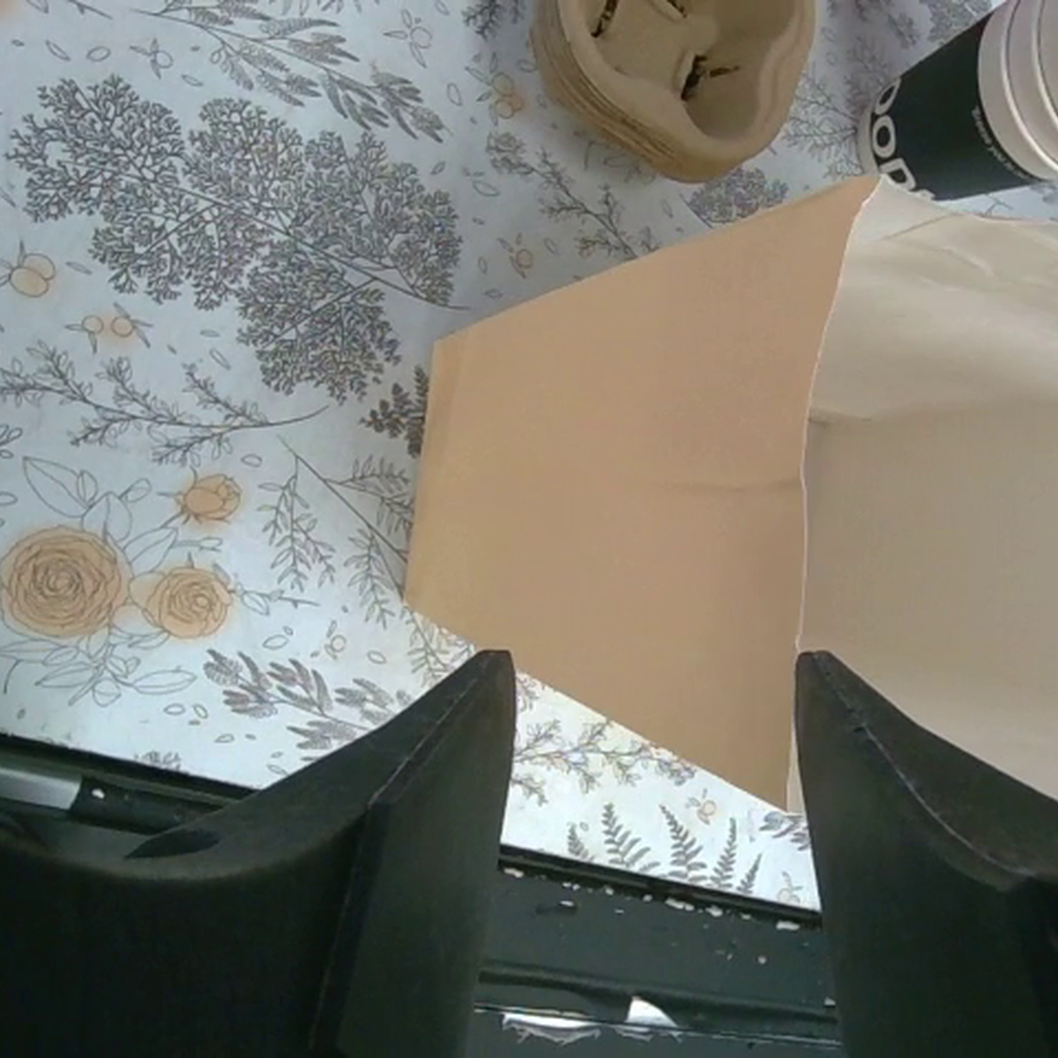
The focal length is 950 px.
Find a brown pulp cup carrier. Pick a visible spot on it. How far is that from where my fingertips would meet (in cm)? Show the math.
Where the fingertips would meet: at (658, 659), depth ≈ 14.9 cm
Brown pulp cup carrier: at (735, 54), depth ≈ 39.6 cm
Ahead = object depth - fingertip depth = 39.6 - 14.9 = 24.7 cm
Right of the fingertips ≈ 2.8 cm
Down from the fingertips ≈ -22.3 cm
Straight-line distance = sqrt(ahead^2 + right^2 + down^2) = sqrt(24.7^2 + 2.8^2 + (-22.3)^2) = 33.4 cm
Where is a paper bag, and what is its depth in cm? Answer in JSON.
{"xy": [968, 450], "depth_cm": 33.7}
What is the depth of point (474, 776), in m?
0.113
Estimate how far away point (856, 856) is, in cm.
9.8
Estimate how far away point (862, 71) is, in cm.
49.3
